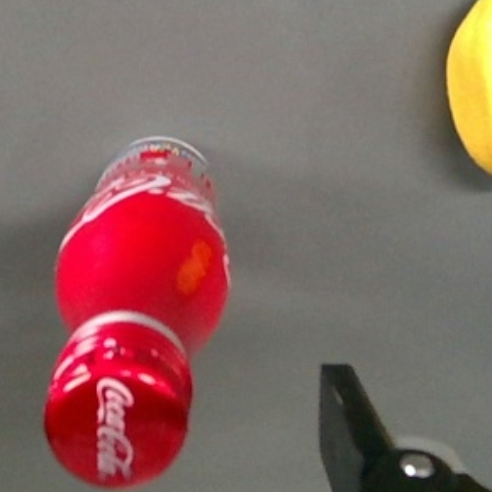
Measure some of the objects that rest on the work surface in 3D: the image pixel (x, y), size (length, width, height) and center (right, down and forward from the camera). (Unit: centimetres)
red coca-cola bottle: [143, 277]; [4.1, 3.9, 18.4]; [-2.9, -0.6, 20.5] cm

